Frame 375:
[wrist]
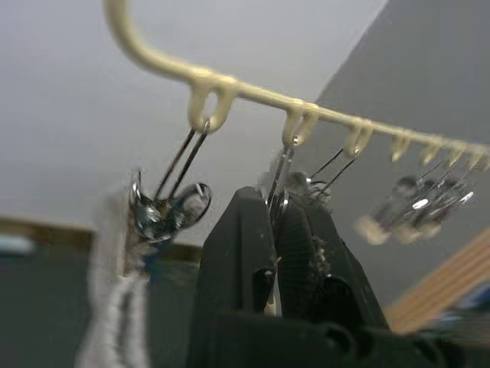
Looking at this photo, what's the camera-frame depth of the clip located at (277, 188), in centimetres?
roughly 9.8 cm
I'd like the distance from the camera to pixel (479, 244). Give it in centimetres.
roughly 41.5 cm
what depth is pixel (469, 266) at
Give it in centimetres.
roughly 42.4 cm
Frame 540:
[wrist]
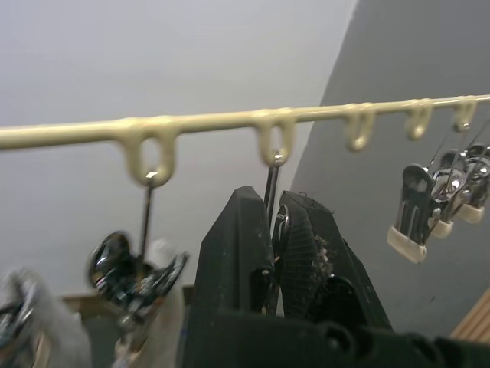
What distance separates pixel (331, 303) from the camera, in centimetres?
roughly 6.6 cm
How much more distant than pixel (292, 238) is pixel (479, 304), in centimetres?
roughly 31.2 cm
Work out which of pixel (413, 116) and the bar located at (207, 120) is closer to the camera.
the bar located at (207, 120)
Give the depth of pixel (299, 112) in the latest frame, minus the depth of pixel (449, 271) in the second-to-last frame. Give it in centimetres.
-33.0 cm
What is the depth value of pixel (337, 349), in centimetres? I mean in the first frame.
roughly 4.7 cm
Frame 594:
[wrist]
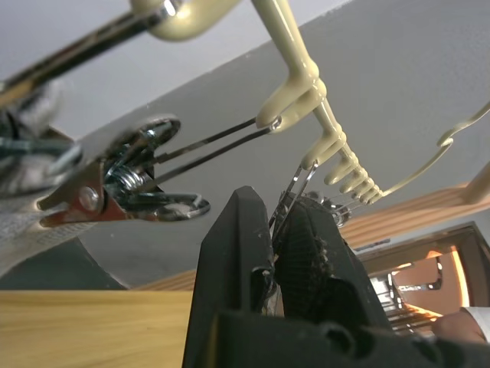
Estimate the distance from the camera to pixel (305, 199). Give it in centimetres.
roughly 8.8 cm
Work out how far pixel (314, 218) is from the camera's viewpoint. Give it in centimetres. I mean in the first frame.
roughly 7.9 cm
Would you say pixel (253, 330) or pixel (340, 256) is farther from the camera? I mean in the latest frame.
pixel (340, 256)
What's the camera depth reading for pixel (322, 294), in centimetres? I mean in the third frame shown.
roughly 6.3 cm
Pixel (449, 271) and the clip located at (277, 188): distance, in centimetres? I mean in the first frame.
roughly 47.6 cm
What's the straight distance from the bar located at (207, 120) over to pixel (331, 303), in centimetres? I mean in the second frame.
roughly 7.1 cm
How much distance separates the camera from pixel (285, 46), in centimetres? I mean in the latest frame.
roughly 7.8 cm
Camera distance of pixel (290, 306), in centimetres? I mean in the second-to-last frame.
roughly 7.5 cm
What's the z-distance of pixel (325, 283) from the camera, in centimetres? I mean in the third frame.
roughly 6.2 cm
